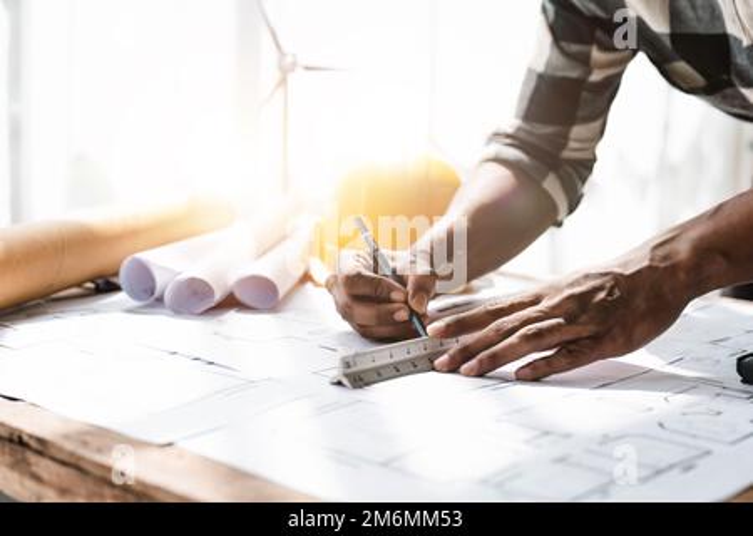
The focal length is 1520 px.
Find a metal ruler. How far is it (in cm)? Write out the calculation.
Position in the image: (390, 360)
Edges: (332, 381), (459, 340)
Span in pixels = sqrt((459 - 332)**2 + (381 - 340)**2) = 133 px
Actual span ~ 9.8 cm
Depth = focal length * actual span / span in pixels = 1520 * 9.8 / 133 = 112.0 cm
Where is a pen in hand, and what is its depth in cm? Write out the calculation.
Position in the image: (387, 272)
Edges: (355, 216), (425, 335)
Span in pixels = sqrt((425 - 355)**2 + (335 - 216)**2) = 138 px
Actual span ~ 11.5 cm
Depth = focal length * actual span / span in pixels = 1520 * 11.5 / 138 = 126.7 cm
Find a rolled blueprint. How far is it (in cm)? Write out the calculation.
Position in the image: (228, 260)
Edges: (169, 309), (293, 203)
Span in pixels = sqrt((293 - 169)**2 + (309 - 203)**2) = 163 px
Actual span ~ 14.6 cm
Depth = focal length * actual span / span in pixels = 1520 * 14.6 / 163 = 136.1 cm
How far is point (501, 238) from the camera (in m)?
1.395
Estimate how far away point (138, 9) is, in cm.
174.9
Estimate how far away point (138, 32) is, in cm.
175.7
